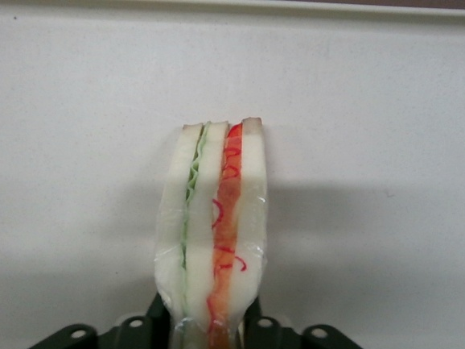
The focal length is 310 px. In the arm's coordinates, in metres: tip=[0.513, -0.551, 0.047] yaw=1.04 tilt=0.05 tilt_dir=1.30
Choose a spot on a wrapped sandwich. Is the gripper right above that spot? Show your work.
Wrapped sandwich: at (215, 218)
Where the gripper would land: (210, 297)
Gap right in the image ≈ 0.004 m
Gap up in the image ≈ 0.047 m
Image right, in the arm's axes = (cos(yaw), sin(yaw)) = (cos(1.04), sin(1.04)) = (0.506, 0.862)
Image up, in the arm's axes = (-sin(yaw), cos(yaw)) = (-0.862, 0.506)
Move = gap right × image right + gap up × image up = 0.004 × (0.506, 0.862) + 0.047 × (-0.862, 0.506) = (-0.038, 0.027) m
Goal = tip + move = (0.513, -0.551) + (-0.038, 0.027) = (0.475, -0.524) m
Distance to move = √((-0.038)² + 0.027²) = 0.047 m
Lined up (within 0.02 m)? 0.047 ≥ 0.02, so no
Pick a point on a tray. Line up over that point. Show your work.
Tray: at (376, 121)
Where the gripper would land: (210, 297)
Gap right in the image ≈ 0.104 m
Gap up in the image ≈ 0.092 m
Image right, in the arm's axes = (cos(yaw), sin(yaw)) = (cos(1.04), sin(1.04)) = (0.506, 0.862)
Image up, in the arm's axes = (-sin(yaw), cos(yaw)) = (-0.862, 0.506)
Move = gap right × image right + gap up × image up = 0.104 × (0.506, 0.862) + 0.092 × (-0.862, 0.506) = (-0.027, 0.136) m
Goal = tip + move = (0.513, -0.551) + (-0.027, 0.136) = (0.486, -0.415) m
Distance to move = √((-0.027)² + 0.136²) = 0.139 m
Lined up already (within 0.02 m)? 0.139 ≥ 0.02, so no
